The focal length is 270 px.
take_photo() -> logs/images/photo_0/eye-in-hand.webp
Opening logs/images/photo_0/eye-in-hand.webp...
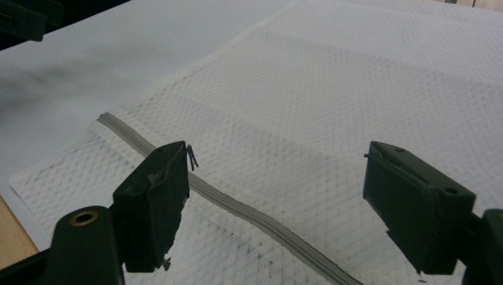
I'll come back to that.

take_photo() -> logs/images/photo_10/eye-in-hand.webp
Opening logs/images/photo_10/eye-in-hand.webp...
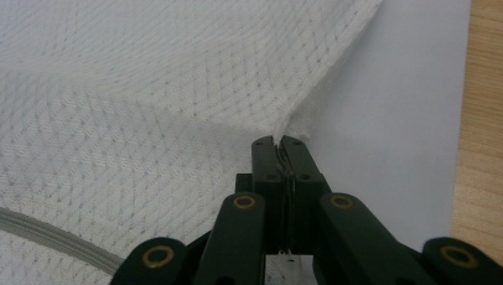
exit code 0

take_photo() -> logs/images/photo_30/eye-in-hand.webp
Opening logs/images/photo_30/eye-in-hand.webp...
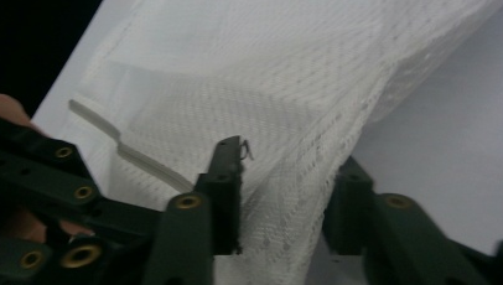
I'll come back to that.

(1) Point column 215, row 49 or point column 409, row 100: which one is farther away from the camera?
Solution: point column 215, row 49
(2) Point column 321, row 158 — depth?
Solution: approx. 0.092 m
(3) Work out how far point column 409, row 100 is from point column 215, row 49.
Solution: approx. 0.163 m
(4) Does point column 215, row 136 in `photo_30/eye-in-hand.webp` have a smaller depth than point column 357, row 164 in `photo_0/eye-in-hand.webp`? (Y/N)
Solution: Y
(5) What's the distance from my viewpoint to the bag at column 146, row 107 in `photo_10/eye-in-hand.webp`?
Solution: approx. 0.136 m
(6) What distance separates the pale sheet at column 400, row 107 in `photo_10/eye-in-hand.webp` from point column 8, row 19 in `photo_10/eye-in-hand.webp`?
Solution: approx. 0.267 m
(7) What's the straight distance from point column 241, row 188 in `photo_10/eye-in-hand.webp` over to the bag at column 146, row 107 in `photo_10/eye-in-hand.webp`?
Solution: approx. 0.078 m
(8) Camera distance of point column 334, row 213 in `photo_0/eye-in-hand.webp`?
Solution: approx. 0.177 m
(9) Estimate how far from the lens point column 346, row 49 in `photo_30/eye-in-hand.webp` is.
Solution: approx. 0.136 m
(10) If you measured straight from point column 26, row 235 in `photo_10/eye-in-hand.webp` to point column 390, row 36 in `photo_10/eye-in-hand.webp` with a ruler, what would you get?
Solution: approx. 0.214 m
